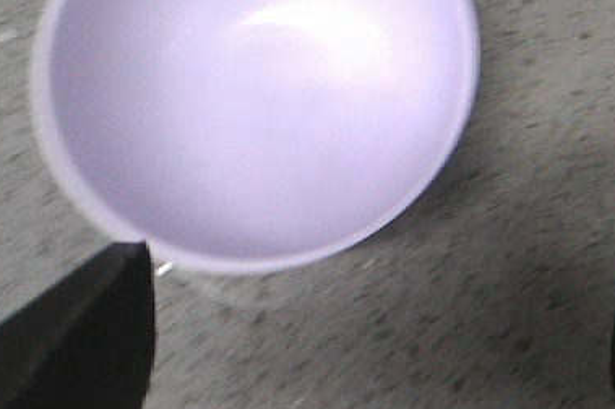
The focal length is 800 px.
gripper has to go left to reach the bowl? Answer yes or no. Yes.
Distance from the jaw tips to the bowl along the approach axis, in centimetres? Around 17.9 centimetres.
